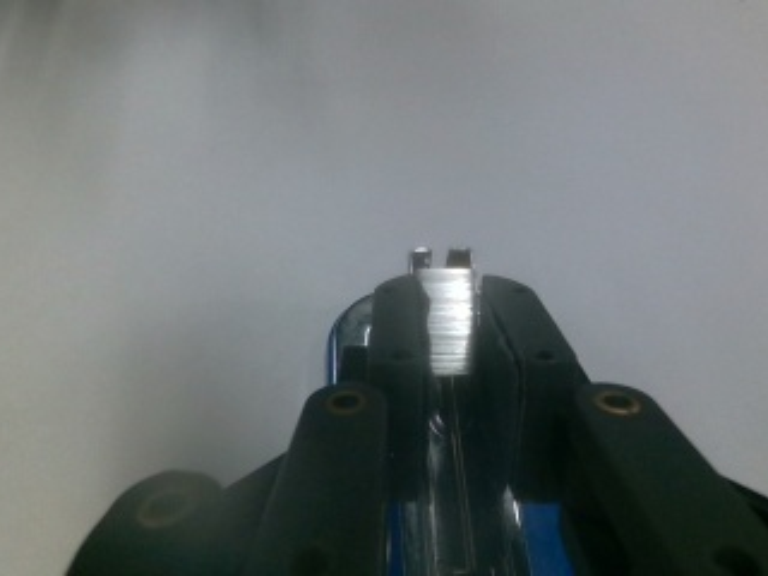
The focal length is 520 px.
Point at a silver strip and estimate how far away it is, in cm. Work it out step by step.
Location: (447, 322)
Endpoints: (446, 267), (446, 375)
Span in pixels = 375 - 267 = 108 px
Physical span ≈ 2.1 cm
Depth = focal length × physical span / span in pixels = 520 × 2.1 / 108 = 10.1 cm
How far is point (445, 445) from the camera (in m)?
0.091
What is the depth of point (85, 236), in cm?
16.9
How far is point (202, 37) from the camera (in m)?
0.226
